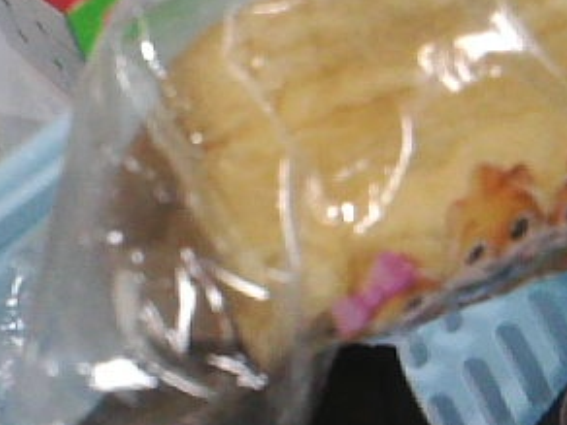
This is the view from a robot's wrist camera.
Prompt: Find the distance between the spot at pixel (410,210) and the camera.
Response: 0.100 meters

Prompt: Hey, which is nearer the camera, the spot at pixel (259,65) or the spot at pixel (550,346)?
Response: the spot at pixel (259,65)

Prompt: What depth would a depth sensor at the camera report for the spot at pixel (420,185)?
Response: 0.101 meters

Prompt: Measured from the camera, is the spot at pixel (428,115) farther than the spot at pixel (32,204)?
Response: no

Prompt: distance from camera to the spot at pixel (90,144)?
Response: 0.111 meters

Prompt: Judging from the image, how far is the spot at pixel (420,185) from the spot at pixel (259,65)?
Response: 0.023 meters

